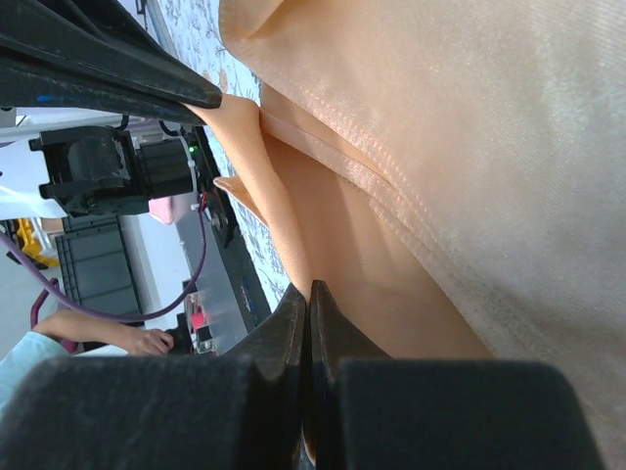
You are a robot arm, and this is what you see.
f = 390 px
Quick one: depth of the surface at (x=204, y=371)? 3.3 cm
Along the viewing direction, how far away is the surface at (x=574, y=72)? 7.6 cm
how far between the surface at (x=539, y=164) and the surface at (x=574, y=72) 1.9 cm
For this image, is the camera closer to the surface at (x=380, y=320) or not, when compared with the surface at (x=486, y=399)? No
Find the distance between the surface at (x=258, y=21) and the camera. 15.2 cm
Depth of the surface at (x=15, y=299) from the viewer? 220.4 cm
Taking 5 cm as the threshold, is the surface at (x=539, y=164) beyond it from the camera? Yes
